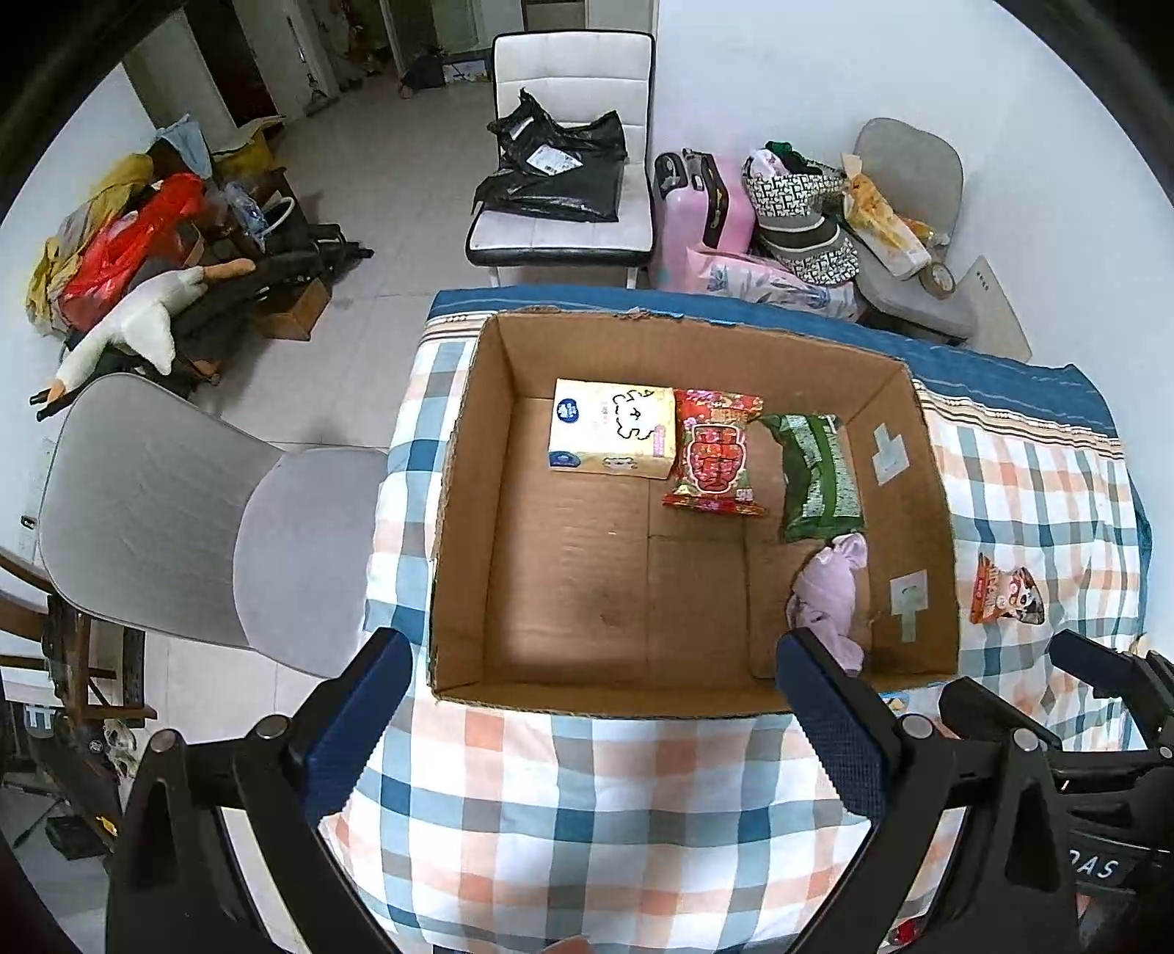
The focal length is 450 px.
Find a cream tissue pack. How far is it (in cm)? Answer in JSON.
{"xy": [613, 439], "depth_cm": 32.4}
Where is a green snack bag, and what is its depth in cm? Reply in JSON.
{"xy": [817, 478], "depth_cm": 31.6}
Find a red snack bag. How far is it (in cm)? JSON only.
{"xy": [716, 459], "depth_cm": 34.7}
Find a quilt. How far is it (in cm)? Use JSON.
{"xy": [588, 793], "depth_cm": 28.3}
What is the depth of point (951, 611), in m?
0.23
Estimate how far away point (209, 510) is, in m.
0.59
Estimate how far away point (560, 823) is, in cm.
27.6
